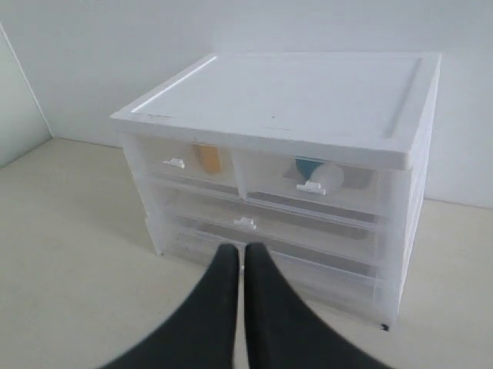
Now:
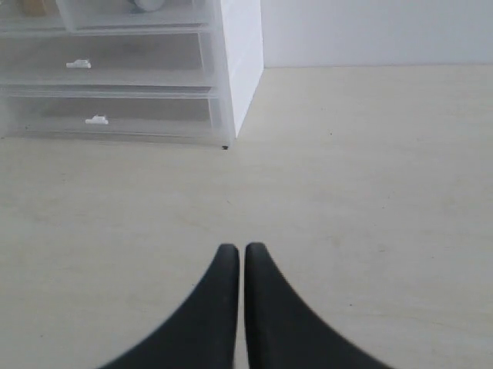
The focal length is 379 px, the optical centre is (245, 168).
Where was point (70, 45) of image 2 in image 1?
[240, 206]
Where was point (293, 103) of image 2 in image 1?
[465, 267]
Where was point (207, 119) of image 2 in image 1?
[369, 292]
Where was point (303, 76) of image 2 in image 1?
[473, 221]
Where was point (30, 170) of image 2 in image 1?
hidden
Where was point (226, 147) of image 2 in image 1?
[386, 328]
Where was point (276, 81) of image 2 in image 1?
[440, 224]
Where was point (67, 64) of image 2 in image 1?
[234, 221]
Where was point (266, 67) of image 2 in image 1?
[425, 197]
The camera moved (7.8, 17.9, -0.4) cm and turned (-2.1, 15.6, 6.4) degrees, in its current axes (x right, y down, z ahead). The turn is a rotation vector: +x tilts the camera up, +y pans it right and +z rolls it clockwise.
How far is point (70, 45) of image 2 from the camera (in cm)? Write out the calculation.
Match in image 1: (240, 206)
Lens distortion: small
With the camera's turn undone = (240, 206) rotated by (2.1, -15.6, -6.4) degrees = (138, 199)
Parallax in y = 199 - 45 = 154 px
Pixels from centre = 199 - 168 = 31 px
Depth = (focal length * move down - pixels from centre * move ahead) / parallax = (379 * 17.9 - 31 * (-0.4)) / 154 = (6784.1 - (-12.4)) / 154 = 6796.5 / 154 = 44.1 cm
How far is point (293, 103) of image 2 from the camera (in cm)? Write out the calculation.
Match in image 1: (465, 267)
Lens distortion: small
With the camera's turn undone = (465, 267) rotated by (2.1, -15.6, -6.4) degrees = (350, 226)
Parallax in y = 226 - 103 = 123 px
Pixels from centre = 226 - 168 = 58 px
Depth = (focal length * move down - pixels from centre * move ahead) / parallax = (379 * 17.9 - 58 * (-0.4)) / 123 = (6784.1 - (-23.2)) / 123 = 6807.3 / 123 = 55.3 cm
